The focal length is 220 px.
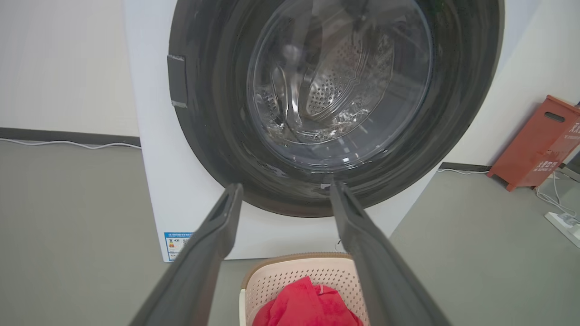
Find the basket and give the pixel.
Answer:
[281,282]

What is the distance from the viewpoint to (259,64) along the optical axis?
321 millimetres

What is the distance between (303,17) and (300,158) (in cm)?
22.1

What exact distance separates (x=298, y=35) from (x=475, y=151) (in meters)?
1.131

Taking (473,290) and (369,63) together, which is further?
(473,290)

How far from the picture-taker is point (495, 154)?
3.459 ft

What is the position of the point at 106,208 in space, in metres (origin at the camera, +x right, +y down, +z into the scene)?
(-0.498, 0.139, 0.594)

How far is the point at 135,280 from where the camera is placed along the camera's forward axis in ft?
1.514

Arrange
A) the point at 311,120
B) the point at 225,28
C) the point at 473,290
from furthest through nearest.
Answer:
the point at 473,290 → the point at 311,120 → the point at 225,28

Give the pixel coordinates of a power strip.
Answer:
[563,224]

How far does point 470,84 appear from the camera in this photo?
337 mm

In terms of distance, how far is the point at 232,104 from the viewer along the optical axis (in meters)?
0.328

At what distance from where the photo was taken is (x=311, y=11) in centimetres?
29.2

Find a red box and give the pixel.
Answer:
(539,145)

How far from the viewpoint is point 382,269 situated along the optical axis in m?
0.063

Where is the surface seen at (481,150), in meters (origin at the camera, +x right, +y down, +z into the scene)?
(0.923, -0.035, 1.020)

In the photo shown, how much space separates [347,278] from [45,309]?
0.594 meters

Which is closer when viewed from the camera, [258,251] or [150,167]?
[150,167]

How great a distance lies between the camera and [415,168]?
0.405 metres

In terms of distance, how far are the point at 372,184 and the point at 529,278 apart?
2.289 feet
